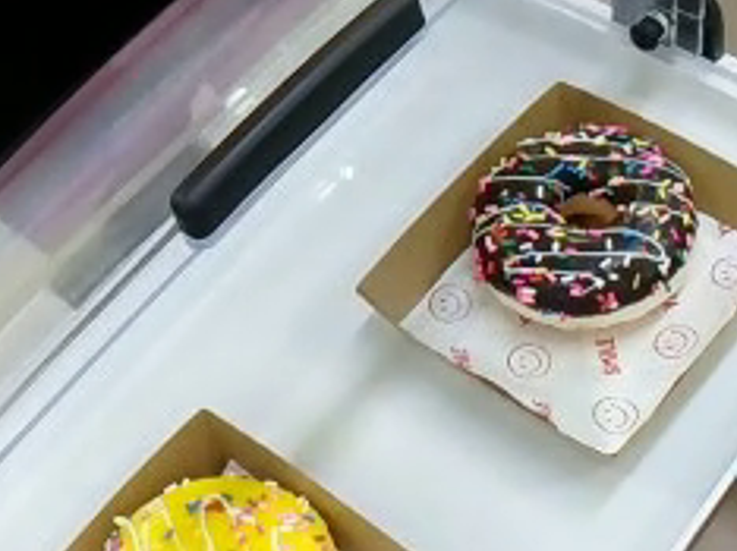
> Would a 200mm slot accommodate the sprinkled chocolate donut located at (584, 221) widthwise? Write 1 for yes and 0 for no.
1
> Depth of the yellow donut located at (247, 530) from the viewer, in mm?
Roughly 409mm.
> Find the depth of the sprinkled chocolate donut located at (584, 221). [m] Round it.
I'd estimate 0.46m.
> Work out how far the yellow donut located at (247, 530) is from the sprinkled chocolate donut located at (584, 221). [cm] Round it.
~18cm
